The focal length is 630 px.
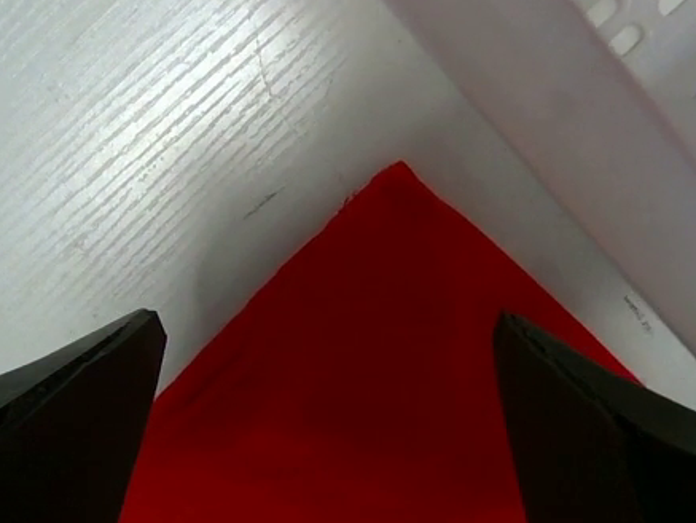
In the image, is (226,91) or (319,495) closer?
(226,91)

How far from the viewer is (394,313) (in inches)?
6.87

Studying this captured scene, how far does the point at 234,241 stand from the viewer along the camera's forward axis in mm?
168

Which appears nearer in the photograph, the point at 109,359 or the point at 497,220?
the point at 109,359

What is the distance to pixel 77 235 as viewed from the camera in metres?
0.166

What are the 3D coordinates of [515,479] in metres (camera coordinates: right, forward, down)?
(0.051, 0.189, 0.066)

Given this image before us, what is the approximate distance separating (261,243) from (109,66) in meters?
0.059

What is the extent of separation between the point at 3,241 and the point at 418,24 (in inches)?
4.80

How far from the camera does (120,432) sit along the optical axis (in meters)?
0.123

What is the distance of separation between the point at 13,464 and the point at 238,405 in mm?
97

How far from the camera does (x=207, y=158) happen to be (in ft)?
0.533

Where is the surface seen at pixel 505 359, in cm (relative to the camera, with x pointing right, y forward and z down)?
(3.6, 14.1, 2.2)

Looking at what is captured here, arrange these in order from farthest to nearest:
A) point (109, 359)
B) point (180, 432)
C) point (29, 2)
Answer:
1. point (180, 432)
2. point (29, 2)
3. point (109, 359)

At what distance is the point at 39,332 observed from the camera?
0.564 ft

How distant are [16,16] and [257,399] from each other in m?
0.117

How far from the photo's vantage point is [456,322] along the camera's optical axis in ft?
0.578

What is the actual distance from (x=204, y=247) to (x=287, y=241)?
2.2 cm

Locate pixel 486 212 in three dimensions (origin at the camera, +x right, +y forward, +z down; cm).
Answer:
(3.8, 16.9, -1.3)

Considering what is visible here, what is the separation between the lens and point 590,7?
0.155 m

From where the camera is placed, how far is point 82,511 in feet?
0.349

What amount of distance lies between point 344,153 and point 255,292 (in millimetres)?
45

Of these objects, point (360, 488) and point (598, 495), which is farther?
point (360, 488)

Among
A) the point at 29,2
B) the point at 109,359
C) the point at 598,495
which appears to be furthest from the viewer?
the point at 29,2
